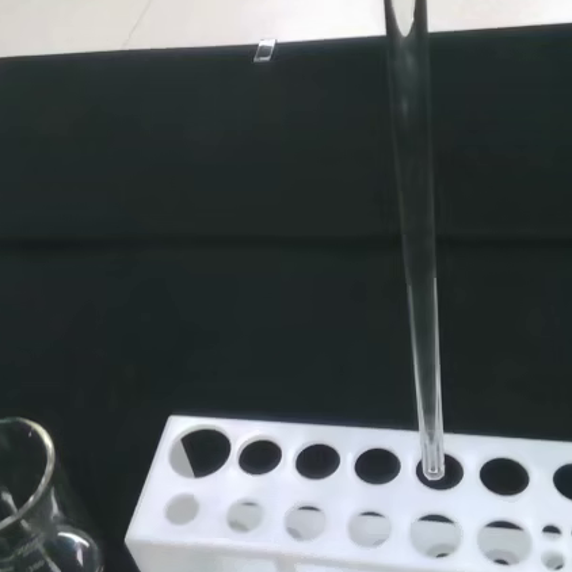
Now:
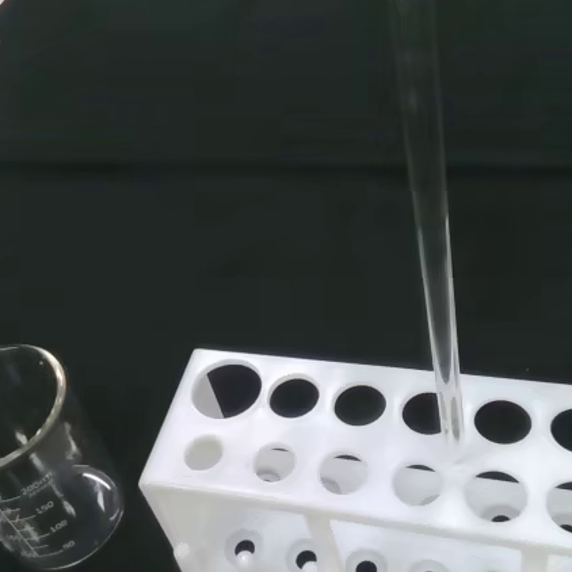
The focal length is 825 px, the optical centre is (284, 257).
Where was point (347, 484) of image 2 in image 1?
[309, 532]
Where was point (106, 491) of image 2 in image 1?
[85, 549]
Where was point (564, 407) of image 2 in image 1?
[491, 456]
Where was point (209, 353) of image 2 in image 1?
[183, 419]
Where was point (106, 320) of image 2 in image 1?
[79, 389]
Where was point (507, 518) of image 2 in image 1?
[446, 554]
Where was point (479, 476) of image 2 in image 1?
[421, 519]
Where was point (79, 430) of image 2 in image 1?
[63, 495]
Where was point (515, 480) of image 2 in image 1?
[451, 521]
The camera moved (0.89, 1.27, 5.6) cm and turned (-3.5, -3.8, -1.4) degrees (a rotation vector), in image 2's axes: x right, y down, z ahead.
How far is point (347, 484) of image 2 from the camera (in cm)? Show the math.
Match in image 1: (309, 532)
Lens distortion: small
Without the rotation = (309, 532) rotated by (3.5, 3.8, 1.4) degrees = (357, 479)
Parallax in x = 357 - 347 = 10 px
Pixels from centre = 357 - 284 = 73 px
Depth = (focal length * move right - pixels from centre * move ahead) / parallax = (825 * 0.89 - 73 * 5.6) / 10 = (734.25 - 408.8) / 10 = 325.45 / 10 = 32.5 cm
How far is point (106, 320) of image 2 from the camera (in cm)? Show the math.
Match in image 1: (79, 389)
Lens distortion: small
Without the rotation = (79, 389) rotated by (3.5, 3.8, 1.4) degrees = (135, 332)
Parallax in x = 135 - 106 = 29 px
Pixels from centre = 135 - 284 = -149 px
Depth = (focal length * move right - pixels from centre * move ahead) / parallax = (825 * 0.89 - (-149) * 5.6) / 29 = (734.25 - (-834.4)) / 29 = 1568.65 / 29 = 54.1 cm
